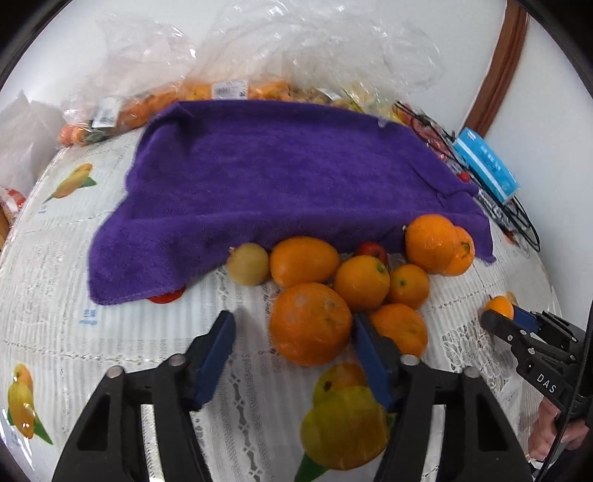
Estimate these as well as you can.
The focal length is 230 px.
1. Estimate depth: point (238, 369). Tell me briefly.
Maybe 108 mm.
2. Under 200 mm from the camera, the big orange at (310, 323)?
yes
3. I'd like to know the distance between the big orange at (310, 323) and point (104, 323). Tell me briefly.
Around 127 mm.
